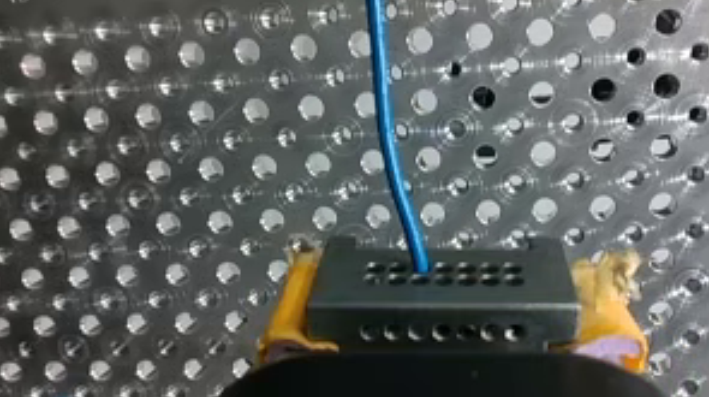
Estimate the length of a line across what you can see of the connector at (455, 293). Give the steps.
Actual size: about 4.2 cm
Endpoints: (311, 293), (575, 293)
Apparent size = 575 - 311 = 264 px
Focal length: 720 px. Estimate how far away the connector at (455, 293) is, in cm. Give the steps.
Depth = focal length * actual size / apparent size = 720 * 4.2 / 264 = 11.5 cm
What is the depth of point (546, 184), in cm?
25.3
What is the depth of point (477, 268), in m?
0.12
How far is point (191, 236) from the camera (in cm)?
27.3
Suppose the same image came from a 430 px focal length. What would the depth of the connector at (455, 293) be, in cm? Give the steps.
Depth = focal length * actual size / apparent size = 430 * 4.2 / 264 = 6.8 cm
